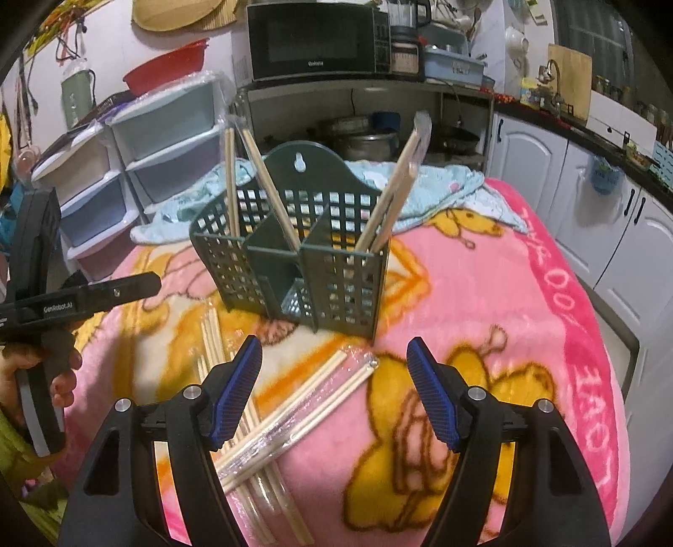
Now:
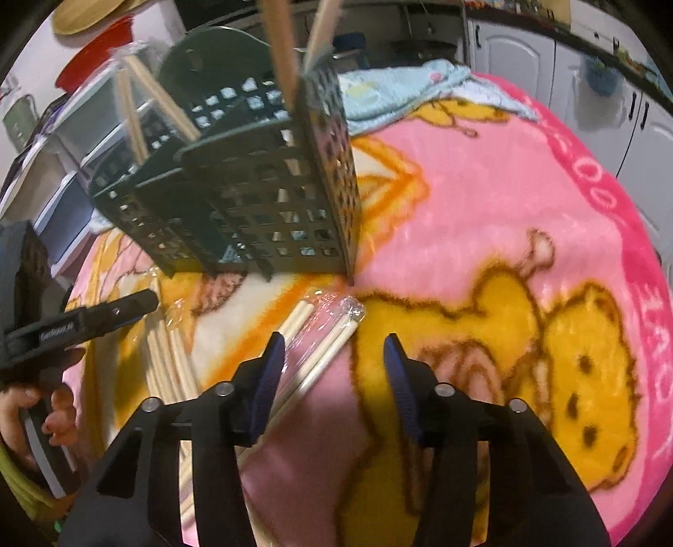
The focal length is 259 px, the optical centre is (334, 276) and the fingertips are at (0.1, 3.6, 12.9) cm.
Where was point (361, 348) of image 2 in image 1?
[374, 384]
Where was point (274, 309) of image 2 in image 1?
[318, 352]
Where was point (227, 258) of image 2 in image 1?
[288, 311]
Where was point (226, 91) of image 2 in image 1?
[317, 195]
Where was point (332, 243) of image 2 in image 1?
[369, 319]
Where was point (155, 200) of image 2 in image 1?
[255, 260]
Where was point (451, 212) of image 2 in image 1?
[443, 307]
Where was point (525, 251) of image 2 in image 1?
[485, 339]
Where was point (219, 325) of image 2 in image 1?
[274, 356]
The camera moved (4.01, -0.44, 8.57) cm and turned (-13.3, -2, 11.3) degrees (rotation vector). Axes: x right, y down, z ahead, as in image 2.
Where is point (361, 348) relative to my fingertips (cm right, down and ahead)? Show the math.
Same point in image 1: (374, 384)
Lens distortion: too large to triangulate
Estimated depth: about 13.5 cm
Right of the camera = (x - centre x) * depth / focal length = (361 - 334) * 13.5 / 259 = 1.4 cm
Down from the camera = (y - centre y) * depth / focal length = (348 - 276) * 13.5 / 259 = 3.8 cm
From the fingertips = (right, down, depth) - fingertips = (1.4, 3.8, 13.5) - (0.1, 3.6, 12.9) = (1.3, 0.2, 0.6) cm
Between the fingers? maybe
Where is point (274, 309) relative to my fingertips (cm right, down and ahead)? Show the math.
Same point in image 1: (318, 352)
Lens distortion: small
Corrected for the turn = (318, 352) rotated by (13.3, 2, -11.3) degrees = (336, 291)
Disparity in x = 336 - 274 = 62 px
Pixels from centre = 336 - 334 = 2 px
Depth = (focal length * move right - pixels from centre * move ahead) / disparity = (259 * 4.01 - 2 * 8.57) / 62 = (1038.59 - 17.14) / 62 = 1021.45 / 62 = 16.5 cm
Right of the camera = (x - centre x) * depth / focal length = (274 - 334) * 16.5 / 259 = -3.8 cm
Down from the camera = (y - centre y) * depth / focal length = (309 - 276) * 16.5 / 259 = 2.1 cm
From the fingertips = (right, down, depth) - fingertips = (-3.8, 2.1, 16.5) - (0.1, 3.6, 12.9) = (-3.9, -1.5, 3.6) cm
Between the fingers? no
